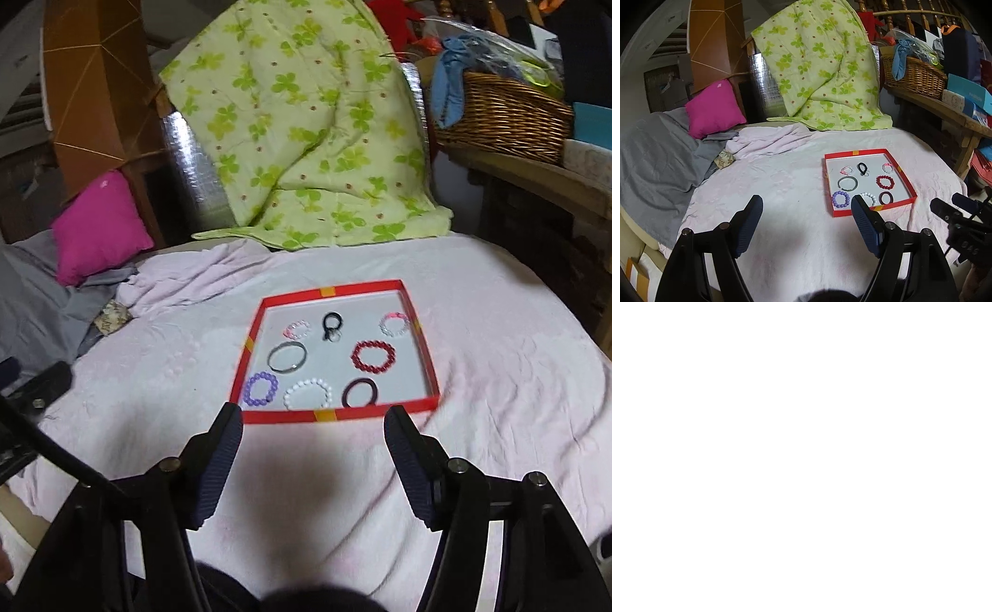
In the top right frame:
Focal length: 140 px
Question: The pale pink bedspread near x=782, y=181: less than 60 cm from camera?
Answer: Yes

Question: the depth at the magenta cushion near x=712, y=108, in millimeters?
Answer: 699

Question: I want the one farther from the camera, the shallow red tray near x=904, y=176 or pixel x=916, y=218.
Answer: shallow red tray near x=904, y=176

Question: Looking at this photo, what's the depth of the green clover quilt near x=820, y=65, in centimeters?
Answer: 82

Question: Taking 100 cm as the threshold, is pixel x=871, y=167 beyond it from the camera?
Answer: No

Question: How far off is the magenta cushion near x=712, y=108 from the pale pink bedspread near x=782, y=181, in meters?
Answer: 0.65

